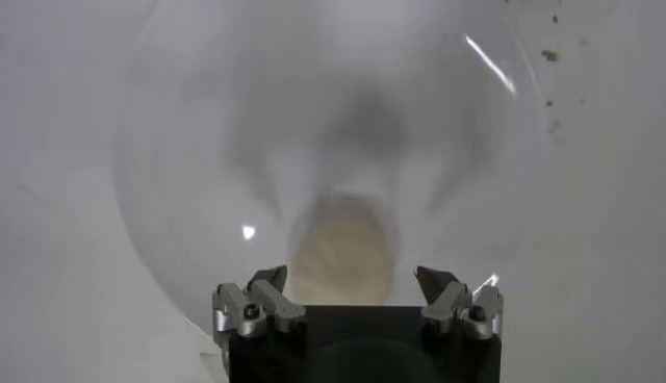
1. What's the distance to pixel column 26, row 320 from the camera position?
~0.261 m.
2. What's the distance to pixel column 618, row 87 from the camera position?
~0.285 m.
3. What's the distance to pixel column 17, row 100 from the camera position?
~0.246 m.
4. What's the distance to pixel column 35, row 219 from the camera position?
~0.255 m.
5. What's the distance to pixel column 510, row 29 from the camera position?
~0.273 m.
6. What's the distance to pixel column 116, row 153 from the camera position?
~0.243 m.
